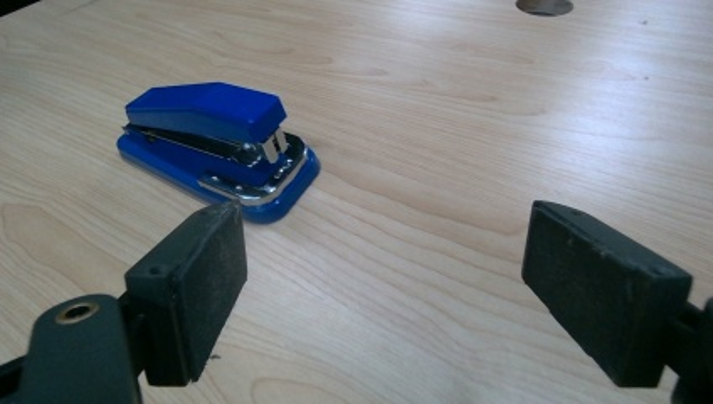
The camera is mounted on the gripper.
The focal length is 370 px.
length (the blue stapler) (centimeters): 11.5
